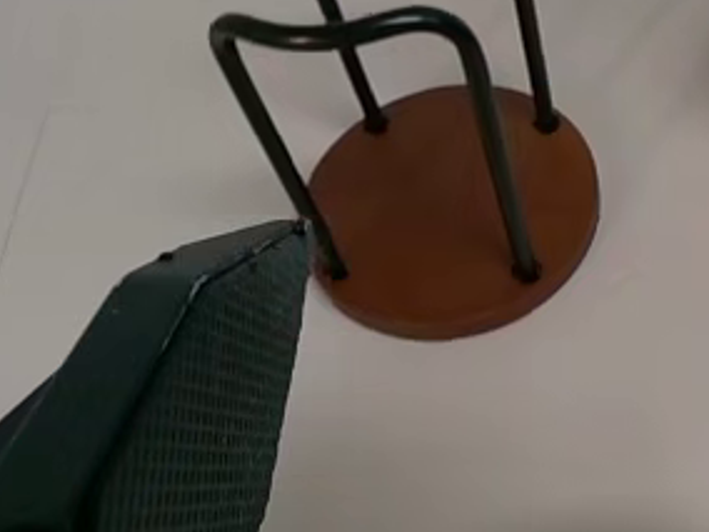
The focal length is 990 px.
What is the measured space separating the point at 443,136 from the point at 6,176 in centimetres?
18.0

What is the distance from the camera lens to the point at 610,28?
37.0 centimetres

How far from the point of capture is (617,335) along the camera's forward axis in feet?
0.99

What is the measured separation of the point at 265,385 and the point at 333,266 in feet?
0.77

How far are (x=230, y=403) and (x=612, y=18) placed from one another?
1.072ft

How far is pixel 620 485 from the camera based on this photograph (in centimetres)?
27.6

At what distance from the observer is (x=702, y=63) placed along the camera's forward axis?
348mm

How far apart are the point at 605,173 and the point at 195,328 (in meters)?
0.28

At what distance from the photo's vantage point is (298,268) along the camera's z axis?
10.1 centimetres

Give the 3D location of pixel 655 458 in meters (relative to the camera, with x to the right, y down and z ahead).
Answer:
(0.086, 0.056, 0.278)

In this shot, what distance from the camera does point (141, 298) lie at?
0.259 feet

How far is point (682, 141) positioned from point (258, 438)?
0.904 feet

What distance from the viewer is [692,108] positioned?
338 mm

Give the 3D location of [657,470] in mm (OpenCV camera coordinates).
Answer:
(86, 59, 276)

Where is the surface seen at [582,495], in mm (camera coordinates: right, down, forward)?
(65, 65, 278)

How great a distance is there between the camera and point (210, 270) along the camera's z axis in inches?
3.23

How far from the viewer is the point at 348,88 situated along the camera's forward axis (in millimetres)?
389
